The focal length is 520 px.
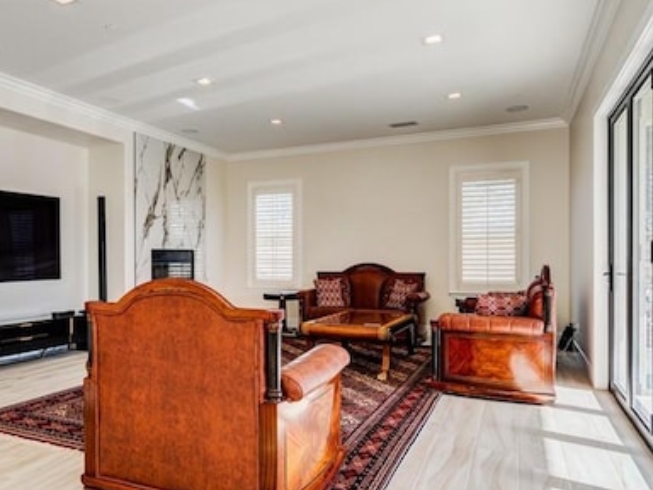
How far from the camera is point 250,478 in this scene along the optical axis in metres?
2.13

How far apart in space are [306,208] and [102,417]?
5909 millimetres

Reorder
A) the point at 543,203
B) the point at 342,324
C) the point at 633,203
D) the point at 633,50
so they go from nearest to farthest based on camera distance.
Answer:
the point at 633,50, the point at 633,203, the point at 342,324, the point at 543,203

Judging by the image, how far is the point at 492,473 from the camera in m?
2.88

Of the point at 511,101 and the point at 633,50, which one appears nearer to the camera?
the point at 633,50

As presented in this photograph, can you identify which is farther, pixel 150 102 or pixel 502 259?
pixel 502 259

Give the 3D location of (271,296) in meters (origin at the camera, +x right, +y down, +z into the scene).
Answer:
(-0.82, 0.76, 7.57)

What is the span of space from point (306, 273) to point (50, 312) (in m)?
3.67

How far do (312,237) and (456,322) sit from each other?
387 centimetres

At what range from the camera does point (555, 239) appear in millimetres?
6935

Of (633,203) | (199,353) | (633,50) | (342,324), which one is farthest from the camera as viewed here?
(342,324)

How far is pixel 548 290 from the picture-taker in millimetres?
4489

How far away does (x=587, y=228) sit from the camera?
16.8ft

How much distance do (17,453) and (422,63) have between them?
14.1 ft

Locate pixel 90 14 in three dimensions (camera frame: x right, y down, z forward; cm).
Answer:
(-170, -165, 365)

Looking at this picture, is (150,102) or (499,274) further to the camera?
(499,274)

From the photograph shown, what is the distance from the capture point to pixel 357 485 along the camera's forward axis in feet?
8.73

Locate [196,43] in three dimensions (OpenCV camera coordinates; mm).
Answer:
(-1061, -1629, 4183)

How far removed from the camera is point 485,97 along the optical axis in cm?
584

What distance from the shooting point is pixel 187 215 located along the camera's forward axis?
7.56m

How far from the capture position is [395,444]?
3.25m

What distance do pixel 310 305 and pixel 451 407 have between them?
3.20 metres

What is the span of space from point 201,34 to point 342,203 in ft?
13.8
